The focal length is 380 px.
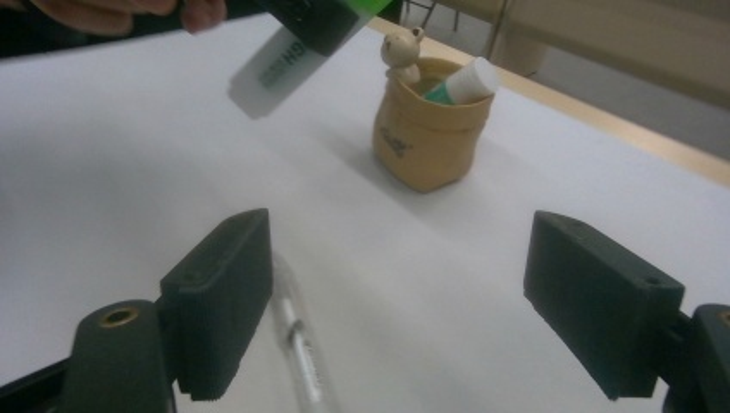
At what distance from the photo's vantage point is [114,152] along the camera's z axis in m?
0.296

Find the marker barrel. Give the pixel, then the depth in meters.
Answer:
(278, 61), 0.173 meters

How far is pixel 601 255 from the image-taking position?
75 millimetres

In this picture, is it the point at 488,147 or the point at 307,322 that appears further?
the point at 488,147

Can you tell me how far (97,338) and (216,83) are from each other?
0.381 m

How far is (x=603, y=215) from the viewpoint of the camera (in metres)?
0.290

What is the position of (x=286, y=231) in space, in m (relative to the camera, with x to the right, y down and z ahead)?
(-0.053, 0.017, 0.253)

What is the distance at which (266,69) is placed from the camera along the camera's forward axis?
17.6cm

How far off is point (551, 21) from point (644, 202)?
1.430 meters

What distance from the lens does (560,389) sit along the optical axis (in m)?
0.191

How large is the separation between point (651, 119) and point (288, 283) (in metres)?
2.262

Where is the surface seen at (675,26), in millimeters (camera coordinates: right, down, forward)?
(1023, -592, 1222)

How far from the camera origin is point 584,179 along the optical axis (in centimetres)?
32.2

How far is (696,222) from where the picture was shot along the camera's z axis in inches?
11.55

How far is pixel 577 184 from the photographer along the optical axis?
31.6cm

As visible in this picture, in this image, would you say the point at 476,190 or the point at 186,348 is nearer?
the point at 186,348

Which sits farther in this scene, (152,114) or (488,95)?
(152,114)

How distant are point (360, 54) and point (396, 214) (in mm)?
282
